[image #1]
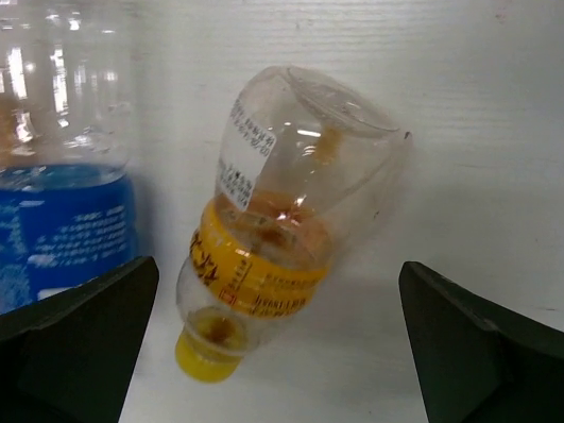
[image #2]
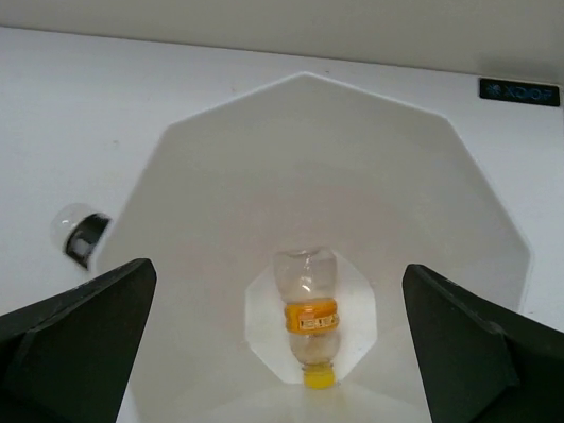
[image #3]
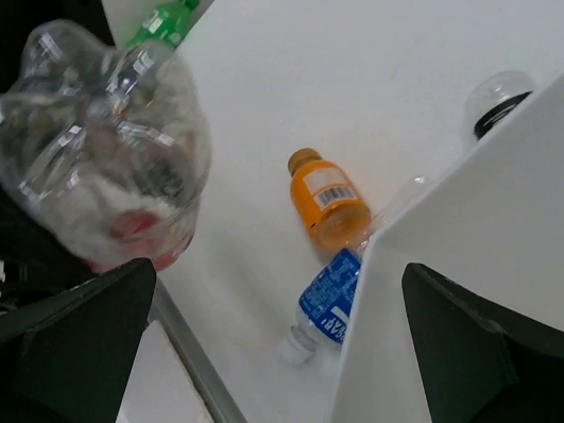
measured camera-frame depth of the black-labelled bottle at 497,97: 355 mm
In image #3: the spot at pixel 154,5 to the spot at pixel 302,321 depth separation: 334 mm
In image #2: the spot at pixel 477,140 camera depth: 542 mm
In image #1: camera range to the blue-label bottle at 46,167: 191 mm
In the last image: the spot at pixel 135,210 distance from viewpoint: 158 mm
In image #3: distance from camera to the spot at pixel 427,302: 123 mm
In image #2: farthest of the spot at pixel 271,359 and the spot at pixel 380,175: the spot at pixel 271,359
